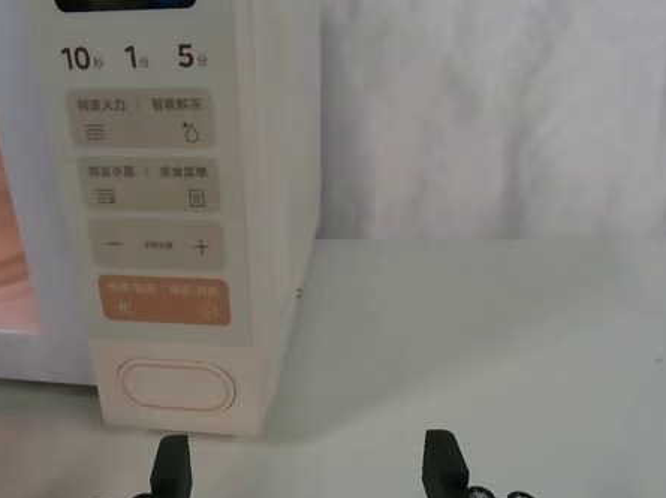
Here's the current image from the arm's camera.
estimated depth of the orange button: 25.7 centimeters
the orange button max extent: 5.8 centimeters
